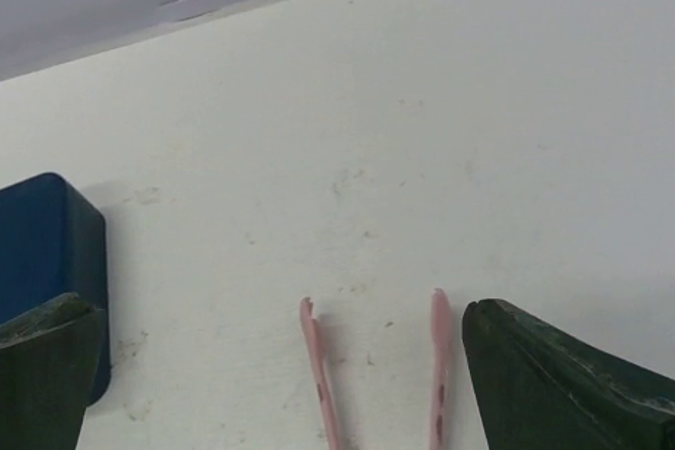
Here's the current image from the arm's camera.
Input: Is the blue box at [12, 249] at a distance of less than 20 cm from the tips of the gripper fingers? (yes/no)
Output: No.
